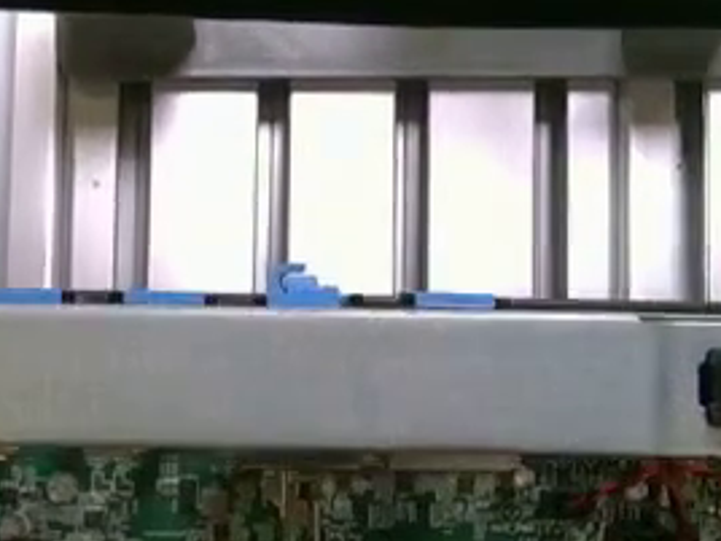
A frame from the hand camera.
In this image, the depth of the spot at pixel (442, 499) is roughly 276 millimetres.
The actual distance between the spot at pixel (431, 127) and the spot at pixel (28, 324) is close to 202 millimetres.
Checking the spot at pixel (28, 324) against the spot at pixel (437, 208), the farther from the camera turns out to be the spot at pixel (437, 208).
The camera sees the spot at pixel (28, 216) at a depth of 290 millimetres.
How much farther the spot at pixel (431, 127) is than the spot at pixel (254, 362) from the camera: 185 millimetres.
